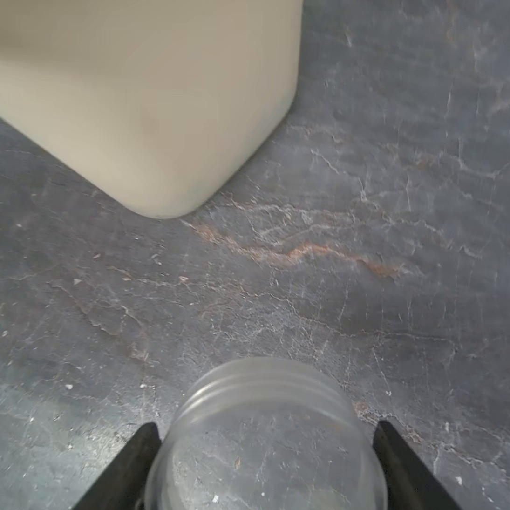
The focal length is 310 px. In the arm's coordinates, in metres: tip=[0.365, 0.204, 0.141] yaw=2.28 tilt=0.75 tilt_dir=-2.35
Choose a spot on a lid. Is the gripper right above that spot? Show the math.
Lid: at (264, 483)
Going straight down, the gripper lands at: (271, 449)
Offset right in the image: about 0.000 m
Offset up in the image: about -0.004 m
Image right, in the arm's axes = (cos(yaw), sin(yaw)) = (cos(2.28), sin(2.28)) = (-0.651, 0.759)
Image up, in the arm's axes = (-sin(yaw), cos(yaw)) = (-0.759, -0.651)
Move = offset right * image right + offset up * image up = 0.000 * (-0.651, 0.759) + (-0.004) * (-0.759, -0.651) = (0.003, 0.003) m
Goal = tip + move = (0.365, 0.204) + (0.003, 0.003) = (0.368, 0.207) m
Length of the move = sqrt(0.003^2 + 0.003^2) = 0.004 m
Lined up (within 0.02 m)? 0.004 < 0.02, so yes
